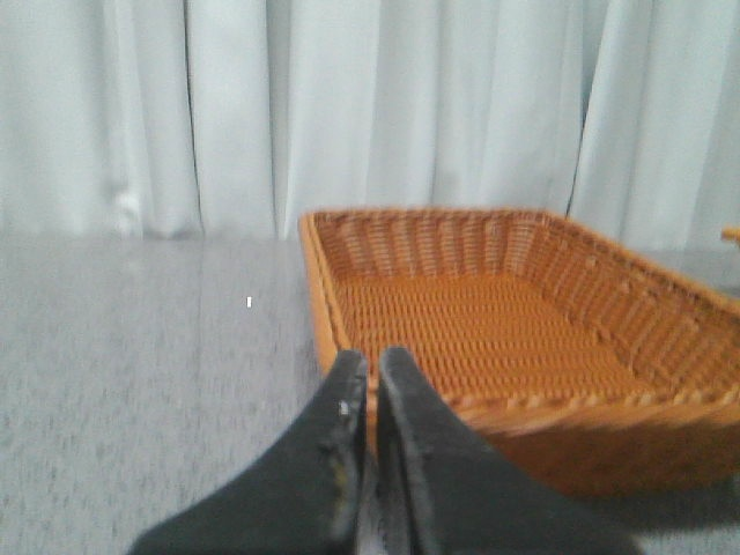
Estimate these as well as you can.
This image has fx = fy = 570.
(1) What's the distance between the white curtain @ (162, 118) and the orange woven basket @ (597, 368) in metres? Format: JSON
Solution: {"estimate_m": 0.479}
